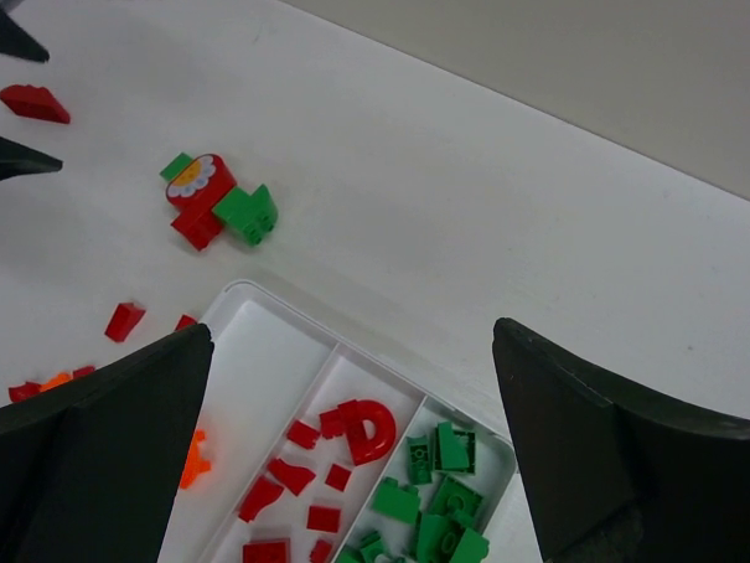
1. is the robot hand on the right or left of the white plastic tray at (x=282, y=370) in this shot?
Right.
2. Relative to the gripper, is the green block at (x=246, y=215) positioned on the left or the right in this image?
Left.
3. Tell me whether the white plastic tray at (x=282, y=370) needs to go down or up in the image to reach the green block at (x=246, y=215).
Up.
